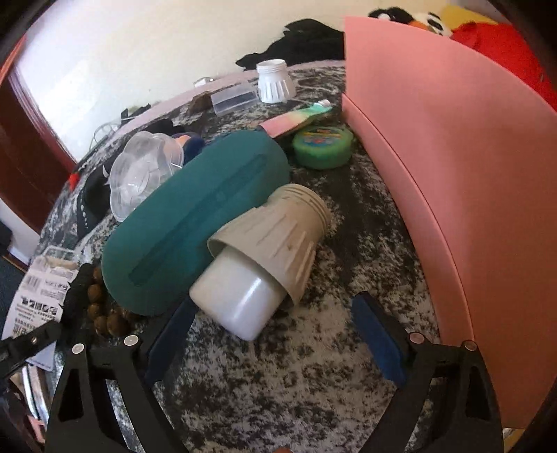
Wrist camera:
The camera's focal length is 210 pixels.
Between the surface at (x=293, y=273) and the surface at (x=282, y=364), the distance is 6 centimeters.
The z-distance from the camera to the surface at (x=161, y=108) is 42 centimeters.
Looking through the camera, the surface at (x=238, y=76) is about 41 centimeters away.
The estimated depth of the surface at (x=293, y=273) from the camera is 11 centimeters.
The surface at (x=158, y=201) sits 12 centimeters from the camera.
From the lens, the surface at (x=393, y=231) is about 14 centimeters away.
